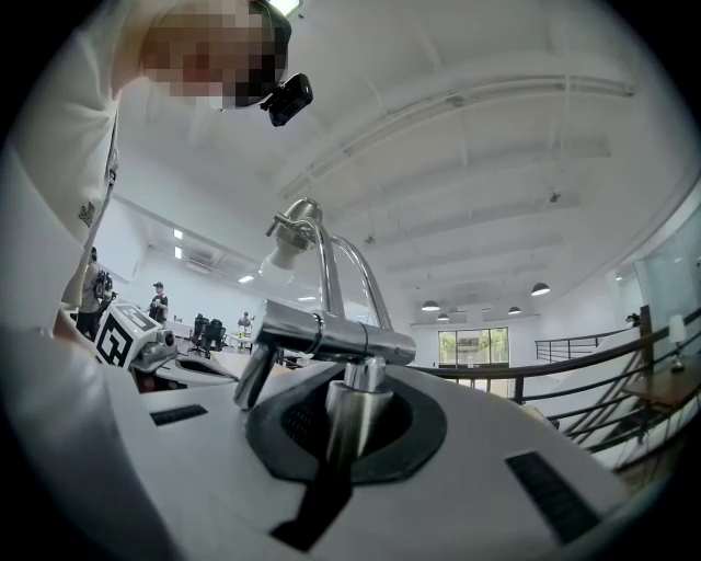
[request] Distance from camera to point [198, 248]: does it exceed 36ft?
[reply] No
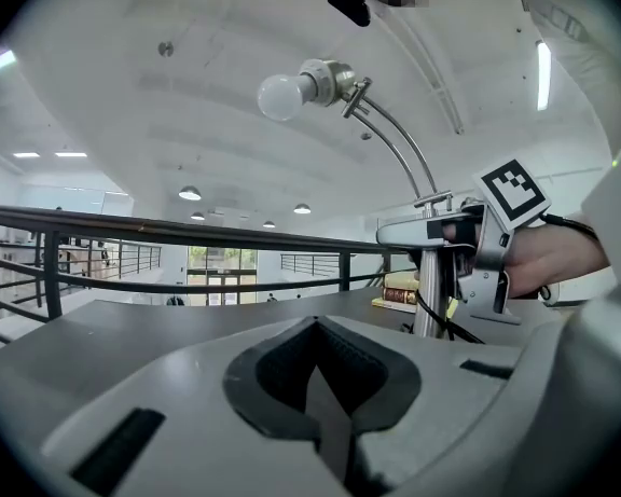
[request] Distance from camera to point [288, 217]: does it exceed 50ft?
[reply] No
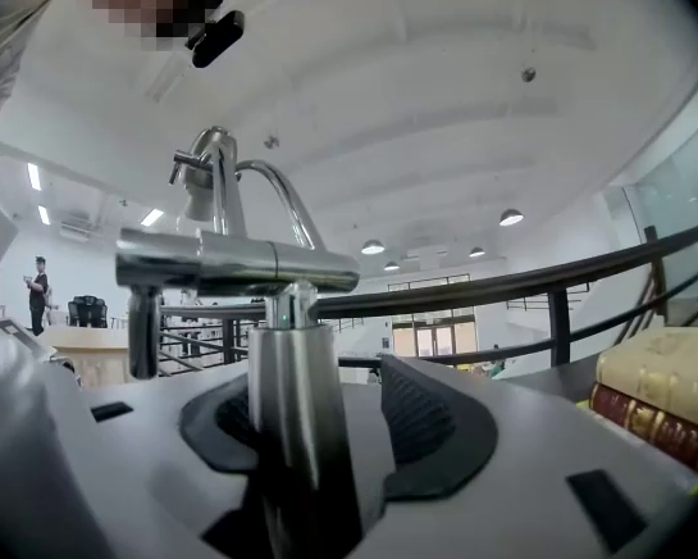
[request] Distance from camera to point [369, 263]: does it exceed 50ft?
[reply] No
